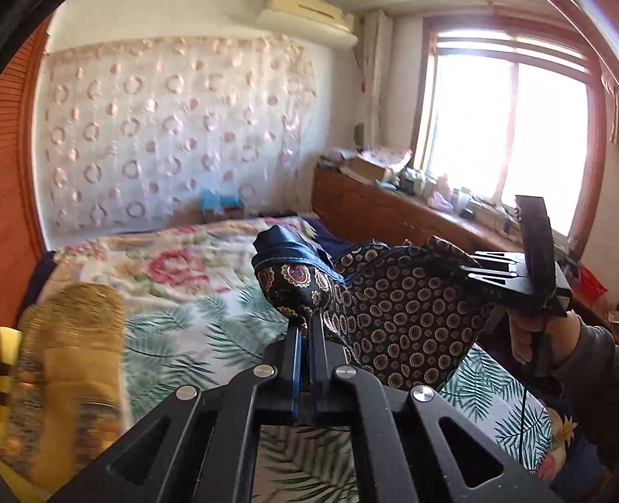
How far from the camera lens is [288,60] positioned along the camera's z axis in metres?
1.58

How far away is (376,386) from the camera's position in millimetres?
67

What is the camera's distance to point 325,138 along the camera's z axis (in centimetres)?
208.6

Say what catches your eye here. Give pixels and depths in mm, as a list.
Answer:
- small navy garment (396, 314): 212 mm
- wooden cabinet (384, 209): 1624 mm

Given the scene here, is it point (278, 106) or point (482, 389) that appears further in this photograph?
point (278, 106)

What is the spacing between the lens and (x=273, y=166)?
196.1 centimetres

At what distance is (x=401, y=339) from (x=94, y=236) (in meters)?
2.12

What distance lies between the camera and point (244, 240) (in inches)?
45.62

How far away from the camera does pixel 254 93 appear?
5.267 feet

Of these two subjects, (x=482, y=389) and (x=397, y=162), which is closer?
(x=482, y=389)

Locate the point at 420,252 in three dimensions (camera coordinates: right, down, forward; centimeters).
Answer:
(11.0, 0.1, 23.1)

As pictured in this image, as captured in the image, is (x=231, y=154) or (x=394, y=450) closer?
(x=394, y=450)

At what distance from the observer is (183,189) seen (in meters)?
1.68

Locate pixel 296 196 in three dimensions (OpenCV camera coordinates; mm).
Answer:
(-116, -487, 2194)

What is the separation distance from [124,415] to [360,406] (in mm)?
259

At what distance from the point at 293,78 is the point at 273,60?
0.23 metres

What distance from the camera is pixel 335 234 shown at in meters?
2.08

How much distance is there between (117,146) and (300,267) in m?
1.90
